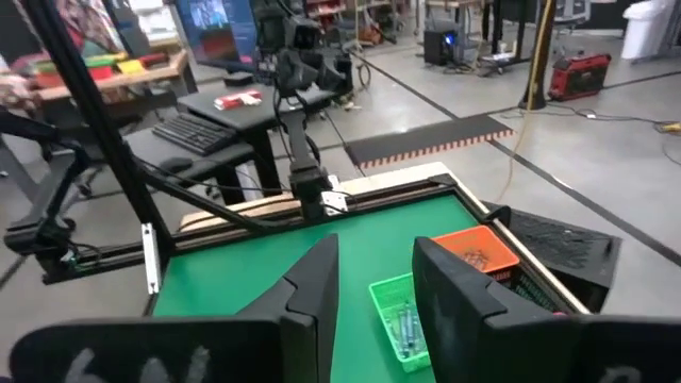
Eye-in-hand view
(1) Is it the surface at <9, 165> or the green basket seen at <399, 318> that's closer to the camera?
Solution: The green basket seen at <399, 318>.
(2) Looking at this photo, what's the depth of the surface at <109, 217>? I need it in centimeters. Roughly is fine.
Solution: 250 centimeters.
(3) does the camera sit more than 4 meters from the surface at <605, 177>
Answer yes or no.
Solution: No.
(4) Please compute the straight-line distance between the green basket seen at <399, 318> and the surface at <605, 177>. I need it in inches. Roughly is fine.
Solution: 89 inches.
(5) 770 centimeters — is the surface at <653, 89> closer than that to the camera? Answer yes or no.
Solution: Yes.
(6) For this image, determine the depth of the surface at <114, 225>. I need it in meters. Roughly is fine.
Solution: 2.40 meters.
